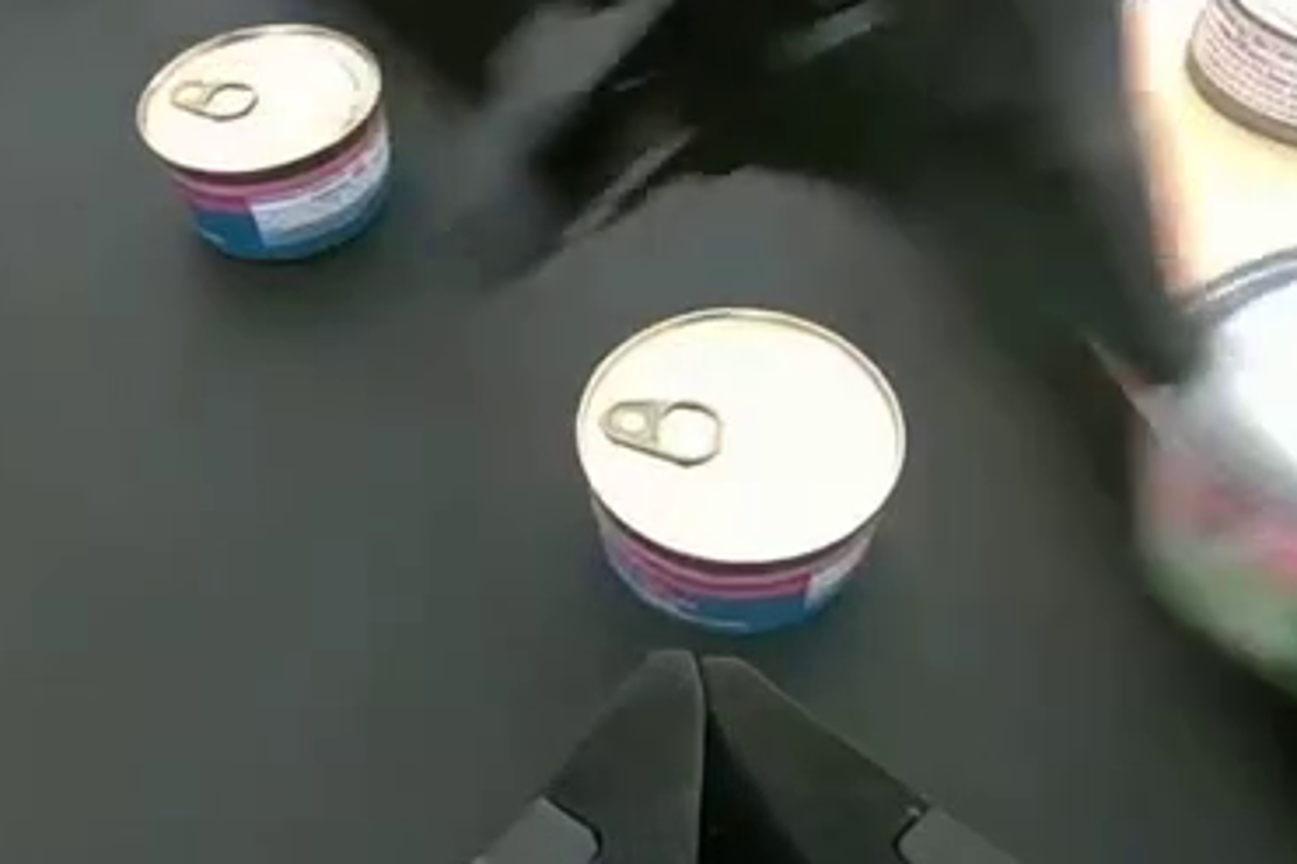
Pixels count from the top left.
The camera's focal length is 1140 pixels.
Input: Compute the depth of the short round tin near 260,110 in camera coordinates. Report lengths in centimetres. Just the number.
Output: 39.6
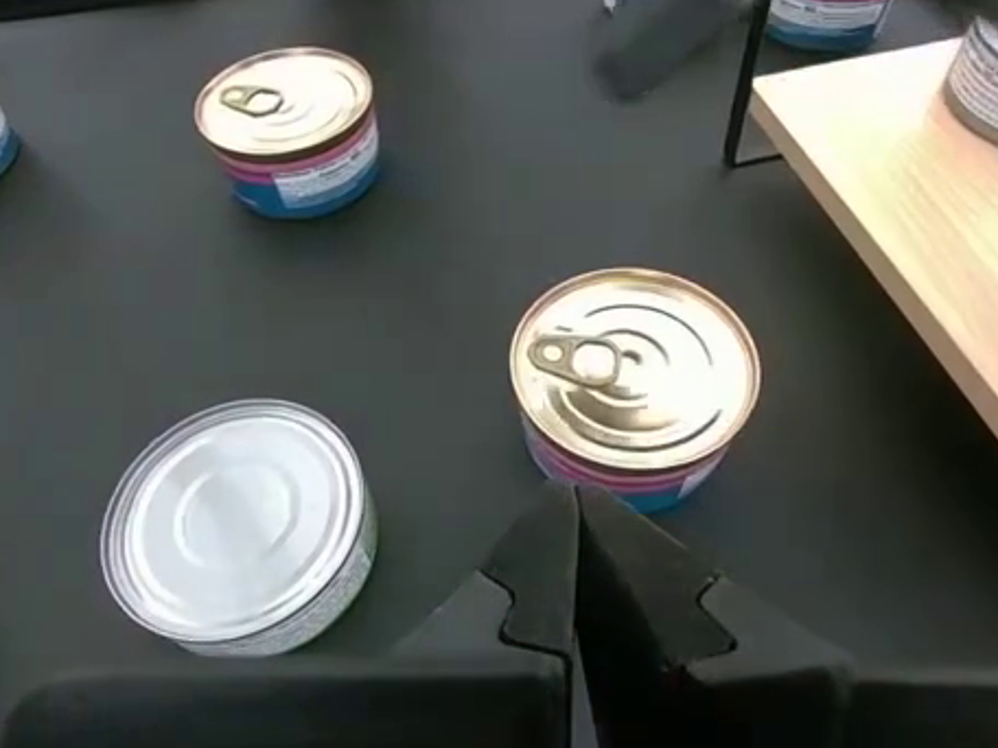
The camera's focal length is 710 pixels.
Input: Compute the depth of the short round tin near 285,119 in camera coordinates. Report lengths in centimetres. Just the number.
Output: 33.6
